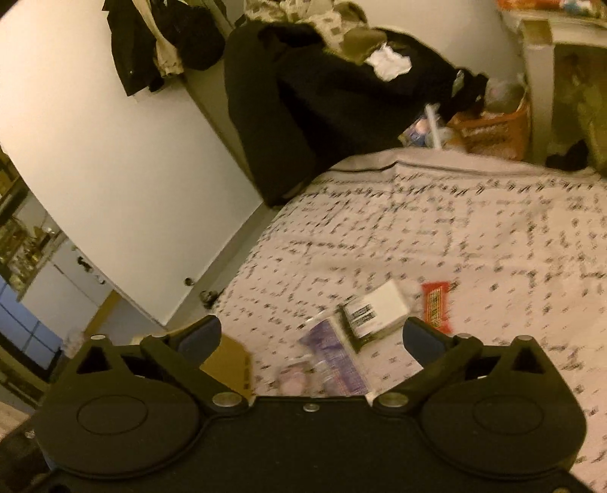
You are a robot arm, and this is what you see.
In terms of distance to the camera, between the point at [411, 58] and the point at [435, 267] the larger belongs to the point at [411, 58].
Looking through the camera, the point at [193, 156] is about 51.3 in away.
Given the point at [154, 89] and the point at [401, 164], the farther one from the lens is the point at [154, 89].
From the lens, the point at [180, 239] is about 51.3 in away.
As far as I can tell, the point at [430, 77] is 18.2 in from the camera.
